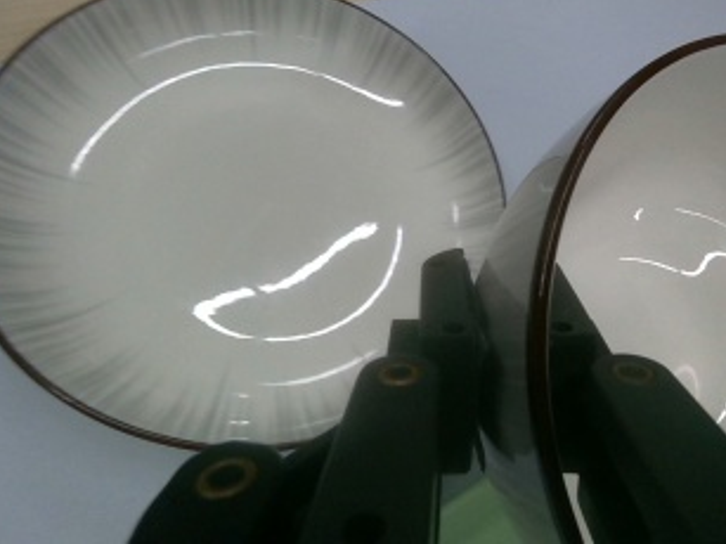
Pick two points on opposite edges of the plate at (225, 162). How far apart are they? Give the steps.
Physical size ~ 17.5 cm
Edges: (41, 385), (375, 17)
Apparent size = sqrt((375 - 41)**2 + (385 - 17)**2) = 497 px
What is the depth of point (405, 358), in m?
0.074
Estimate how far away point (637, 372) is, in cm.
7.0
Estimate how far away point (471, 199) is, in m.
0.213
